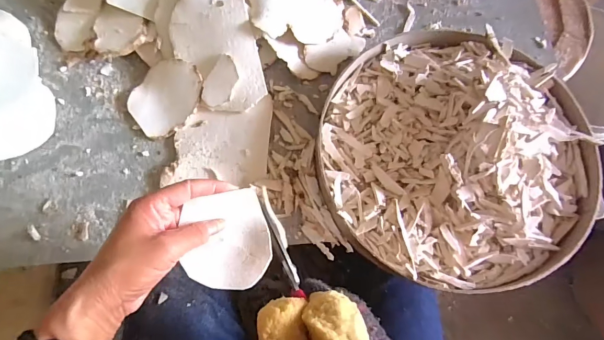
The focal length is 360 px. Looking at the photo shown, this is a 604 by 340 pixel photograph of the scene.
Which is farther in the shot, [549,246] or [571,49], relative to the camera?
[571,49]

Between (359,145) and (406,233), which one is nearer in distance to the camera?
(406,233)

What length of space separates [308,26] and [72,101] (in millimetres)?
304

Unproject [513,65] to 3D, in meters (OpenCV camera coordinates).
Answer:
(0.247, -0.122, 0.419)

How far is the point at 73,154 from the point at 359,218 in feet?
1.112

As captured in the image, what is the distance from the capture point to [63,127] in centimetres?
44.1

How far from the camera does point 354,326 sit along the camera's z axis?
26.4 cm

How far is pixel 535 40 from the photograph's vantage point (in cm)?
48.3

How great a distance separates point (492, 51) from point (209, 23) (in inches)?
13.48

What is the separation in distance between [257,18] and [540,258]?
41.3 centimetres

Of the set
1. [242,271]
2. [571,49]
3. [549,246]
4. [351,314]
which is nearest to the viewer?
[351,314]

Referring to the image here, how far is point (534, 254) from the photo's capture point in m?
0.377

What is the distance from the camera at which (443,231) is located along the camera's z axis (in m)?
0.377

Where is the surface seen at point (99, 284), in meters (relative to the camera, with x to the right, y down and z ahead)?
(-0.141, 0.080, 0.256)

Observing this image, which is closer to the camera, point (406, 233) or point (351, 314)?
point (351, 314)

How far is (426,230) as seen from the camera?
1.242 feet

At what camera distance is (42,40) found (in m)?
0.479

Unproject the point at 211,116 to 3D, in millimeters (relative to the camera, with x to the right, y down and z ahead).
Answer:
(-109, -64, 440)

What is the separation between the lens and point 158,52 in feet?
1.505

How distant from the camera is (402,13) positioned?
0.503m

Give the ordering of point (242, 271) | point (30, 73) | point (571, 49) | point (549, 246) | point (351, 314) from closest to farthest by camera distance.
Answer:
point (351, 314), point (242, 271), point (549, 246), point (30, 73), point (571, 49)

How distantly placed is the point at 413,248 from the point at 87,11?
495 millimetres

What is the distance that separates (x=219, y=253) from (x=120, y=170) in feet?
0.624
